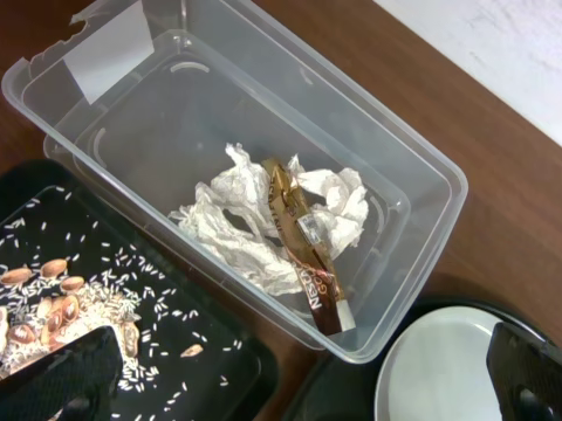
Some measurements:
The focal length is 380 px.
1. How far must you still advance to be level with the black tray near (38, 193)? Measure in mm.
230 mm
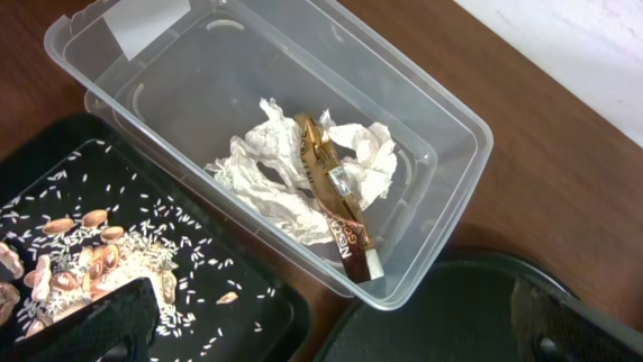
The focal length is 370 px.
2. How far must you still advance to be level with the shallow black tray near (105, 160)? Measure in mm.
228 mm
